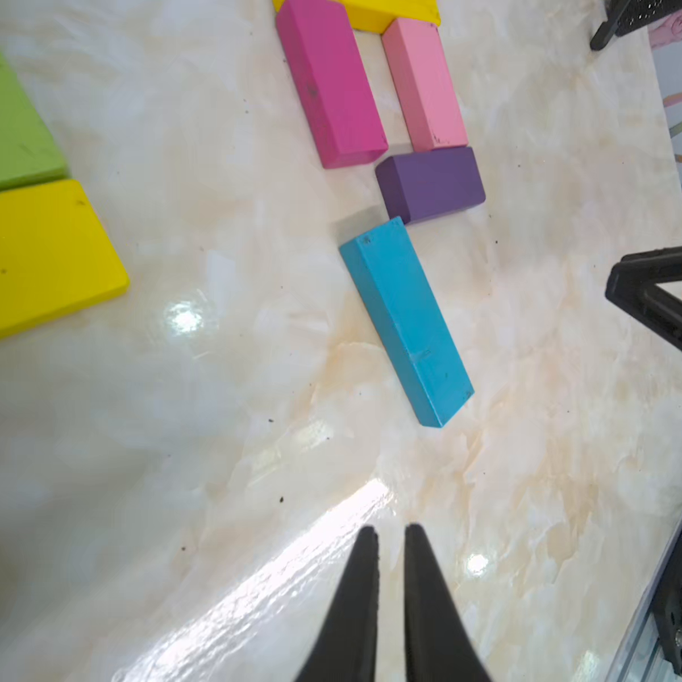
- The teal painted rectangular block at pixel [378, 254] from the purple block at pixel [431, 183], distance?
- ~5.1 cm
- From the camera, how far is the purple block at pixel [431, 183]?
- Approximately 18.6 cm.
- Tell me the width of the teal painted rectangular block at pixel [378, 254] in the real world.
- About 3.0 cm.
